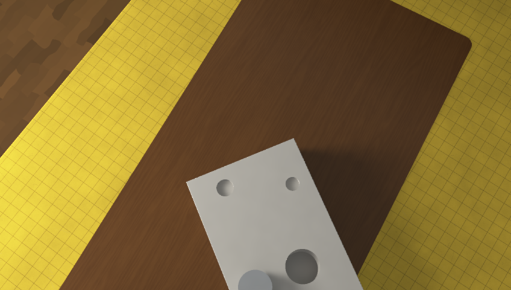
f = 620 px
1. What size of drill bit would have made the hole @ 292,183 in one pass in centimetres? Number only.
1.7
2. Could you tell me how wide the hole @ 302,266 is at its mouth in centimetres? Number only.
4.1
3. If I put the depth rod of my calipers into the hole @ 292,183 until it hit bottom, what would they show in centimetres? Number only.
0.4
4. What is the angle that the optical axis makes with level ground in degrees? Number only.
73
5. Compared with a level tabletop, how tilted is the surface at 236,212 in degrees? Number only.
0
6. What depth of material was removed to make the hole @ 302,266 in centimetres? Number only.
2.6
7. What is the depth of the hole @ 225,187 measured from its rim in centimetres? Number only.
0.5
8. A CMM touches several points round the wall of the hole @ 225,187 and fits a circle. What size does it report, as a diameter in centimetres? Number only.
2.1
